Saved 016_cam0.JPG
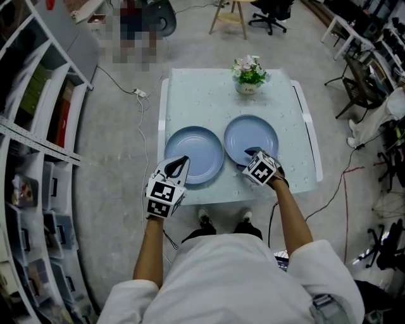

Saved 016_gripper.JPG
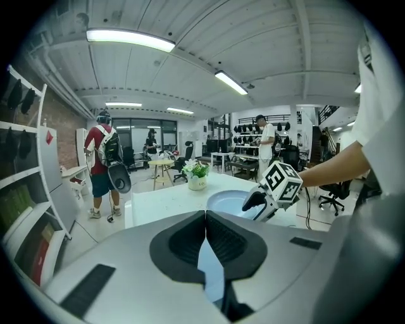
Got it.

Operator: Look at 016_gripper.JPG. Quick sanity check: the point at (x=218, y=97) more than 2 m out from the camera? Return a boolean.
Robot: True
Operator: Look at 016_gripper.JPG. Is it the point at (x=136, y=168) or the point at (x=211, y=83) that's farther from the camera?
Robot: The point at (x=136, y=168)
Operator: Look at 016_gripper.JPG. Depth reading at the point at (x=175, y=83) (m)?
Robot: 2.20 m
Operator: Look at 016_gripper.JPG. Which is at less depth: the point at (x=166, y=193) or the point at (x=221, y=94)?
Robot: The point at (x=166, y=193)
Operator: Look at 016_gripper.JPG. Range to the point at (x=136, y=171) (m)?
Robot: 3.76 m
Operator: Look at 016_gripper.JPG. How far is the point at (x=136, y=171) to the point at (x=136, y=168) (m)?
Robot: 0.32 m
